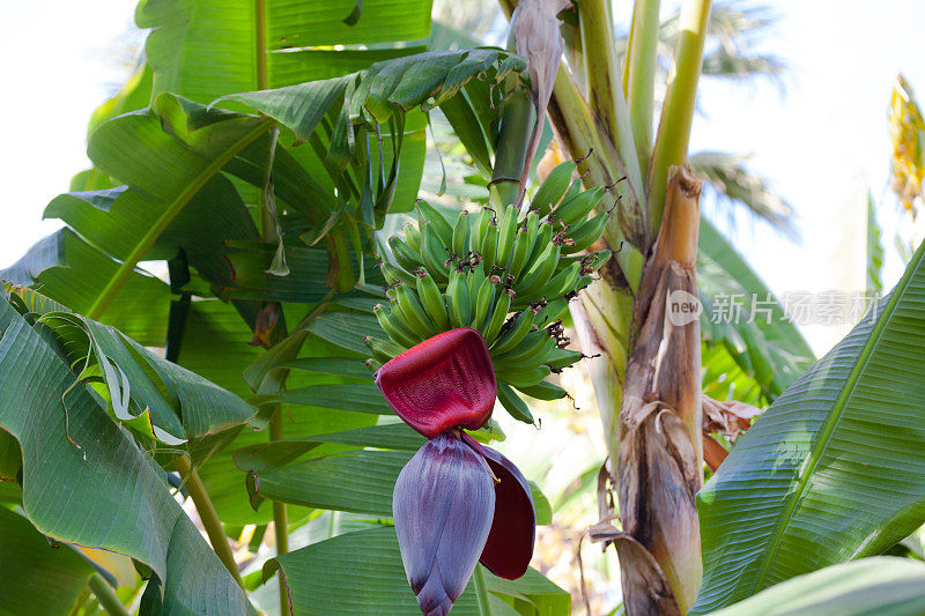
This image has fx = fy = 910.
The estimated depth of the banana bunch at (496,283) from the camera is 121 cm.
The breadth of the banana bunch at (496,283) is about 38 cm.
